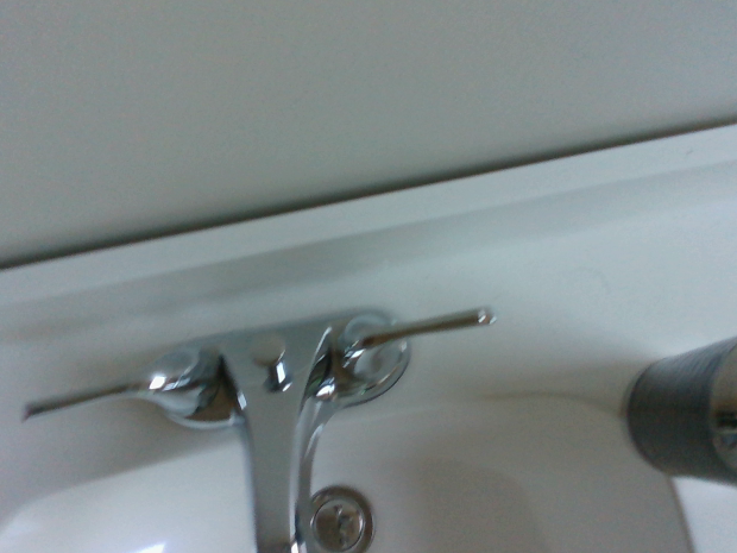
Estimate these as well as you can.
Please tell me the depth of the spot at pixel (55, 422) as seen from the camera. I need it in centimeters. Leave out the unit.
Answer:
41.6
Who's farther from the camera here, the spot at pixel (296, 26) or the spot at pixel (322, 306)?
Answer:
spot at pixel (322, 306)
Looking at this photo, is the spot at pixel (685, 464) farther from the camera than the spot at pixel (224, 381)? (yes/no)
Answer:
no
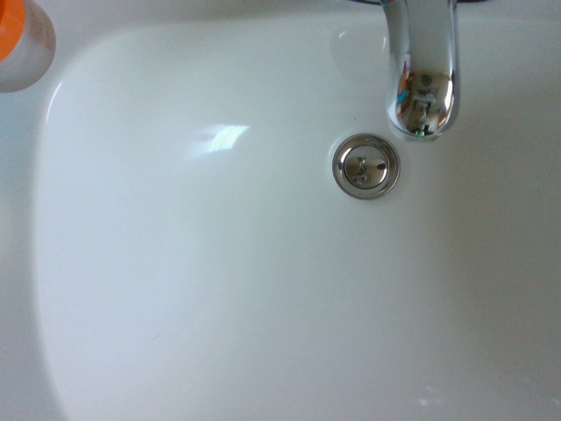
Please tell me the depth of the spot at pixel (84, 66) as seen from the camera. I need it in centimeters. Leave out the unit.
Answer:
29.8
